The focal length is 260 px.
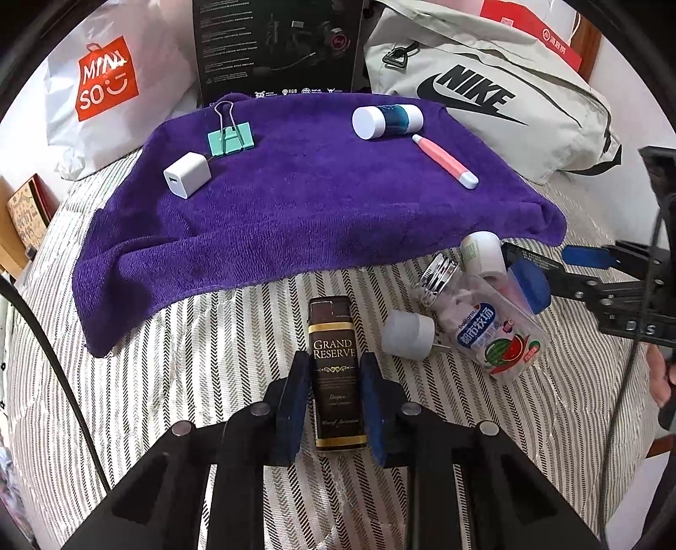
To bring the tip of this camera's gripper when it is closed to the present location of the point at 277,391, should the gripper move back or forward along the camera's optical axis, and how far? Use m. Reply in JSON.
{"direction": "back", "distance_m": 0.041}

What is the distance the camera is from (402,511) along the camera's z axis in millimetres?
89

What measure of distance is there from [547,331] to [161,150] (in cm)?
36.5

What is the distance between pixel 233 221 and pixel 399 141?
19.1cm

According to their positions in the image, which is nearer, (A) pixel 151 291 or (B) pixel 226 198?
(A) pixel 151 291

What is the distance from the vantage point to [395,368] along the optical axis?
0.419ft

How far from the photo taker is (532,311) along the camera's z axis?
0.123 m

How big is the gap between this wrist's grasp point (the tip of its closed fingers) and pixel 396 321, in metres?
0.038

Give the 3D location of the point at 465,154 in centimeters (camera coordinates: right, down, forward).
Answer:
(13.9, -14.8, 22.0)

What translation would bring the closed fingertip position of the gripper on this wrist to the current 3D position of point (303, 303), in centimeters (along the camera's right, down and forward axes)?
(-1.7, -2.9, 1.2)

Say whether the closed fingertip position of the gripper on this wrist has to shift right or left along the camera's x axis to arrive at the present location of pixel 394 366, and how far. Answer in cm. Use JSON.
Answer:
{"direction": "right", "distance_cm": 3.1}

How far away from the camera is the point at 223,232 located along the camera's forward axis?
117 millimetres

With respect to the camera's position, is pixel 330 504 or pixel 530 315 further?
pixel 530 315

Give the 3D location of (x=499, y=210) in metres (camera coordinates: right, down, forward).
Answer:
(0.114, -0.057, 0.146)

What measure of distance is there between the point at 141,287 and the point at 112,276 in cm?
2.0

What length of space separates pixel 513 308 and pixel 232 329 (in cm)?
14.8

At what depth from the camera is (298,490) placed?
0.094 metres

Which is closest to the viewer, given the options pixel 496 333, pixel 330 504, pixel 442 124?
pixel 330 504

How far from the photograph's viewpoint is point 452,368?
12.9 cm

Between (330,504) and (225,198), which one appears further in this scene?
(225,198)

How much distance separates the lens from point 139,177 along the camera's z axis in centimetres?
15.0

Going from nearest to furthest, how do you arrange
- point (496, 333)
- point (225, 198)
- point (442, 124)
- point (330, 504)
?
point (330, 504), point (496, 333), point (225, 198), point (442, 124)

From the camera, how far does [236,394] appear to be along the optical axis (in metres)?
0.115

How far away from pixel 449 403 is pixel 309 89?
0.382m

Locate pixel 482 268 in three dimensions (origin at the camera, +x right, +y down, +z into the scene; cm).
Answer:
(8.9, -1.5, 13.8)

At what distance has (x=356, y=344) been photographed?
0.133 metres

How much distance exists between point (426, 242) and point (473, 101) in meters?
0.239
